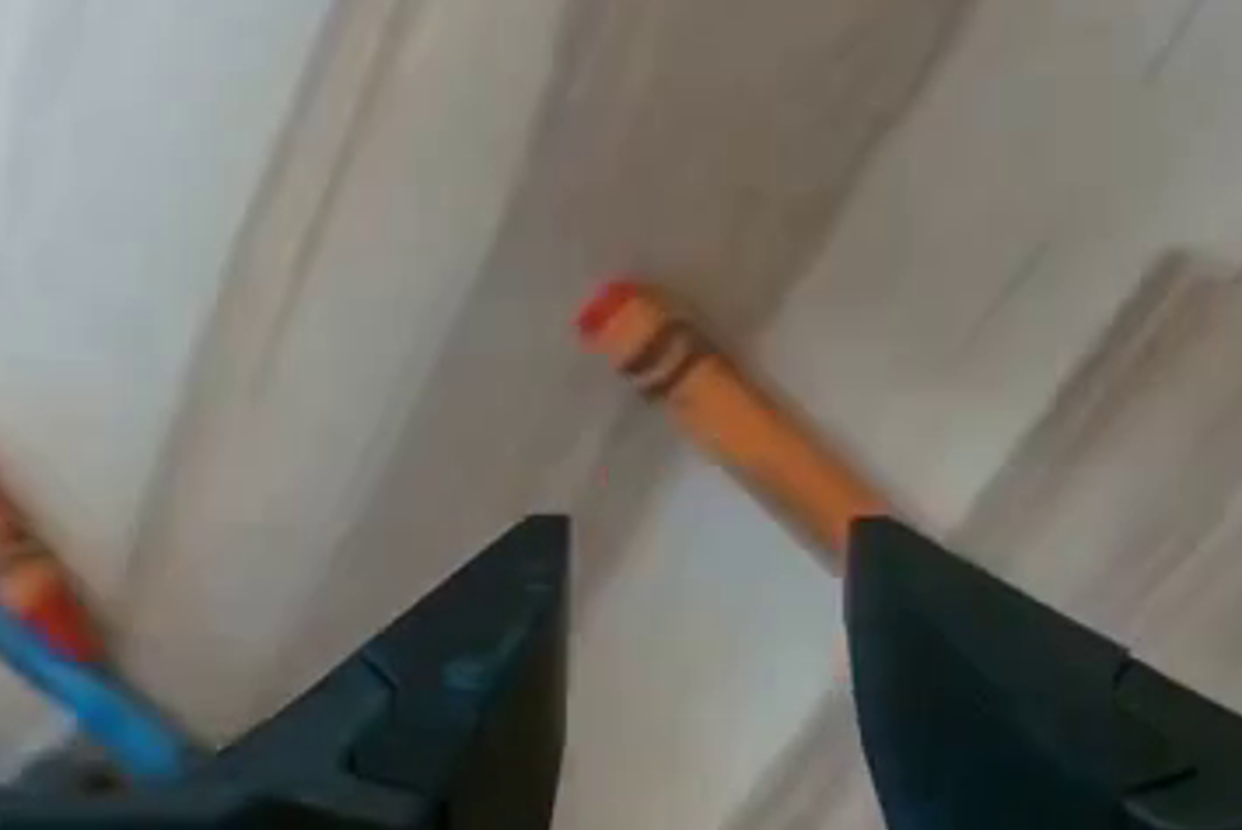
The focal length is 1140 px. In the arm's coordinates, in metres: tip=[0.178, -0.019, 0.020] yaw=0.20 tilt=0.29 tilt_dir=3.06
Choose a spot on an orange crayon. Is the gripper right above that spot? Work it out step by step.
Orange crayon: pixel (722, 415)
Spot straight below the gripper: (778, 455)
Gap right in the image ≈ -0.007 m
Gap up in the image ≈ 0.005 m
Image right, in the arm's axes = (cos(yaw), sin(yaw)) = (cos(0.20), sin(0.20)) = (0.980, 0.199)
Image up, in the arm's axes = (-sin(yaw), cos(yaw)) = (-0.199, 0.980)
Move = gap right × image right + gap up × image up = -0.007 × (0.980, 0.199) + 0.005 × (-0.199, 0.980) = (-0.008, 0.004) m
Target = tip + move = (0.178, -0.019) + (-0.008, 0.004) = (0.170, -0.015) m
Length of the move = √((-0.008)² + 0.004²) = 0.009 m
Lined up (within 0.02 m)? 0.009 < 0.02, so yes
